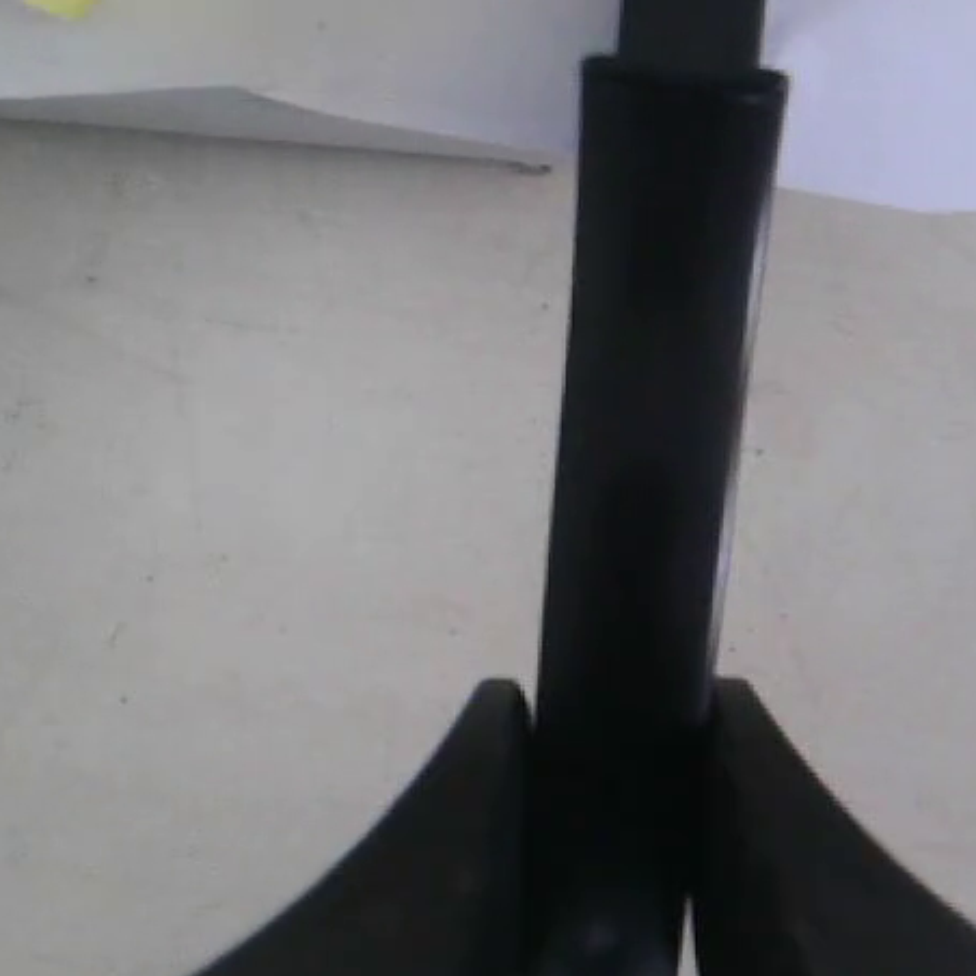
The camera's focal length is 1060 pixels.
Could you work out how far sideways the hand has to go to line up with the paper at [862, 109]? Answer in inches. Probably 1.2in right.
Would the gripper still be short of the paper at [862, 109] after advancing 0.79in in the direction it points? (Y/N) Y
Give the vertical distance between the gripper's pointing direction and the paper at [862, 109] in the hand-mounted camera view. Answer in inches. A correction of 2.7in up.
